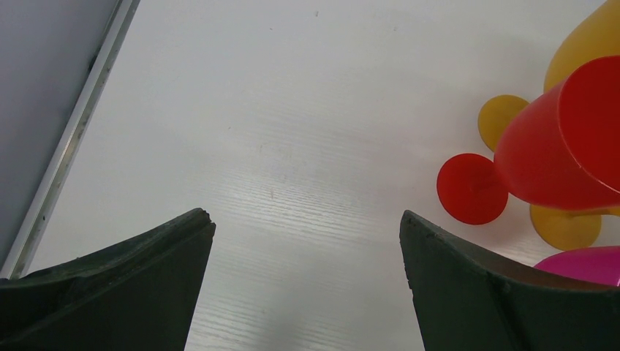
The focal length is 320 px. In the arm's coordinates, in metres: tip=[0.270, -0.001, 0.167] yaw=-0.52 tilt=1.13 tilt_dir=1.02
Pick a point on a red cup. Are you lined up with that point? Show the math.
Red cup: at (556, 160)
Spot straight below the gripper: (301, 236)
Offset right in the image ≈ 0.134 m
Offset up in the image ≈ 0.031 m
Image right, in the arm's axes = (cos(yaw), sin(yaw)) = (cos(-0.52), sin(-0.52)) = (0.868, -0.497)
Image up, in the arm's axes = (-sin(yaw), cos(yaw)) = (0.497, 0.868)
Move = offset right × image right + offset up × image up = 0.134 × (0.868, -0.497) + 0.031 × (0.497, 0.868) = (0.132, -0.040) m
Target = tip + move = (0.270, -0.001) + (0.132, -0.040) = (0.402, -0.041) m
Length of the move = √(0.132² + (-0.040)²) = 0.138 m
Lined up (within 0.02 m)? 0.138 ≥ 0.02, so no
